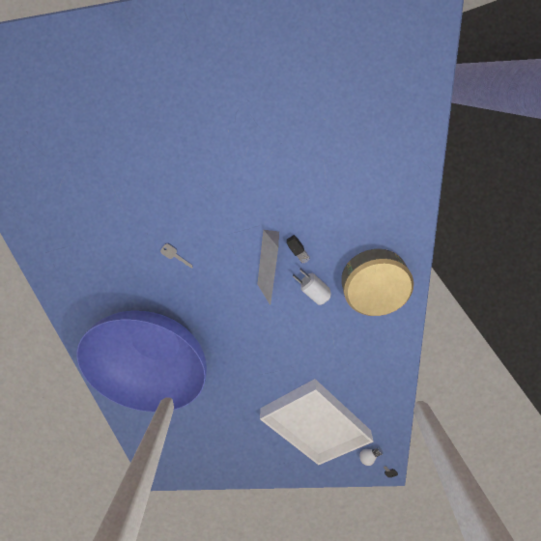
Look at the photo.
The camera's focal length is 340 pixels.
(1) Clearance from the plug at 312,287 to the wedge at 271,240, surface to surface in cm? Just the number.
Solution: 2.4
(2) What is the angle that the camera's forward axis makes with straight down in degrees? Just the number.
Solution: 30
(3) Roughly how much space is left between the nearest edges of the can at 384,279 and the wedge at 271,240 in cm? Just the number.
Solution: 8.9
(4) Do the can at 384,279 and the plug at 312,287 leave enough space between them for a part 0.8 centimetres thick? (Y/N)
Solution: Y
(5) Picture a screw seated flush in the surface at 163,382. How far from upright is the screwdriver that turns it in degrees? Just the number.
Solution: 36
